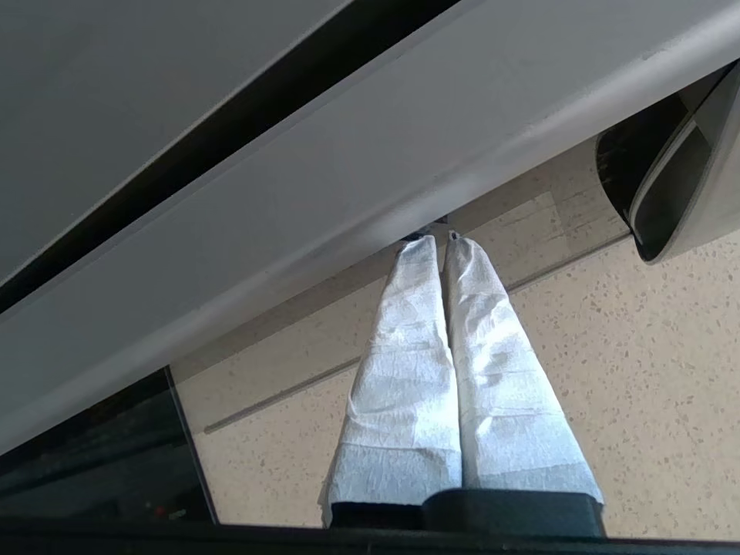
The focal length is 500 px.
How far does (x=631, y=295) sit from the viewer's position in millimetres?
320

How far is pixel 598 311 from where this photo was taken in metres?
0.328

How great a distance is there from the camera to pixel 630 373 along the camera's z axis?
31.8 cm

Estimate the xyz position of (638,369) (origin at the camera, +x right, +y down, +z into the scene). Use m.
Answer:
(0.176, 0.061, 0.316)

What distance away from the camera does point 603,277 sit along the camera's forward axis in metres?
0.328

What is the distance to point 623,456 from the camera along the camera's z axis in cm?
31.7

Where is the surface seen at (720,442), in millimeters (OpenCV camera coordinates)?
(218, 102, 295)

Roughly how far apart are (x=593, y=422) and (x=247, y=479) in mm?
297

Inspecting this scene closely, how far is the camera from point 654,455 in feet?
1.015

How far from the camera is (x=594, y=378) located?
0.327m

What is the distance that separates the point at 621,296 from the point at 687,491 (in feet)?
0.422

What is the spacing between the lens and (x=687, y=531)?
0.302m

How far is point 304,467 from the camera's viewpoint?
420mm

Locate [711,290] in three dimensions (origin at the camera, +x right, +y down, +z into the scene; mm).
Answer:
(216, 8, 301)
